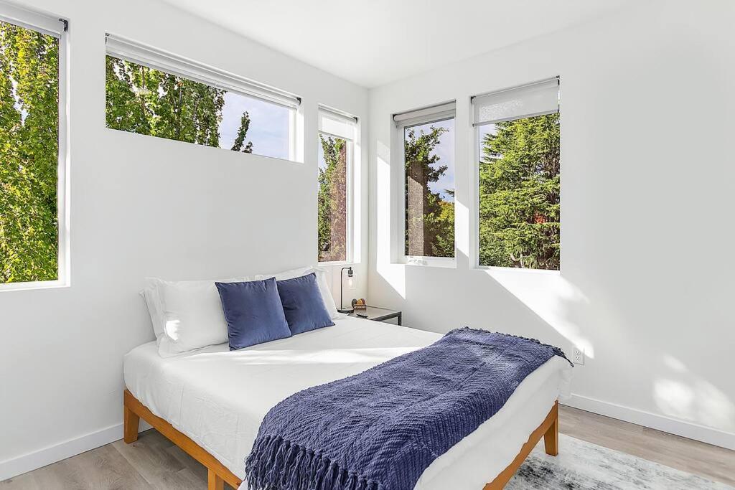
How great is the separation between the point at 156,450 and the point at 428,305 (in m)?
2.41

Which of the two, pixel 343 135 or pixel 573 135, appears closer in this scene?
pixel 573 135

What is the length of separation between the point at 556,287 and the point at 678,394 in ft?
3.22

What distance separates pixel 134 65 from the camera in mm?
2787

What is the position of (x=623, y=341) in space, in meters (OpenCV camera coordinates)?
(1.75, 0.66, 2.92)

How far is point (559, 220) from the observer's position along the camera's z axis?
329 centimetres

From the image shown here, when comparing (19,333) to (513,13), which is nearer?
(19,333)

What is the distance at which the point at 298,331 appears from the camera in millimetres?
2922

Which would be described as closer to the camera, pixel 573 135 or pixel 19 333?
pixel 19 333

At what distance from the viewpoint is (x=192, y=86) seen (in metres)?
3.10

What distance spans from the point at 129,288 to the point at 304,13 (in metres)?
2.16

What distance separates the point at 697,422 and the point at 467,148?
2507 millimetres

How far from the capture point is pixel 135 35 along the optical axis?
106 inches

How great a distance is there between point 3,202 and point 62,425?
127cm

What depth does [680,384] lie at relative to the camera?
8.92 feet

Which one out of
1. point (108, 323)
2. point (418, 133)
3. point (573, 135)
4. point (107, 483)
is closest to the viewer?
point (107, 483)

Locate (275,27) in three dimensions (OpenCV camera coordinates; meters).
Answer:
(-0.68, -1.60, 3.13)

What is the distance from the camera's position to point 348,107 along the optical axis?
165 inches

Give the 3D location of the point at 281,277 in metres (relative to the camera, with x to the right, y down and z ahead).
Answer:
(-0.66, 0.25, 3.30)

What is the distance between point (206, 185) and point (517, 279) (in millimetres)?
2479

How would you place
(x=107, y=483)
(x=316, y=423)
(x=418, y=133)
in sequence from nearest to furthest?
(x=316, y=423) < (x=107, y=483) < (x=418, y=133)

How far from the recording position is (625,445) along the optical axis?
257cm

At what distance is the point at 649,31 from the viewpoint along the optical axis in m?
2.81
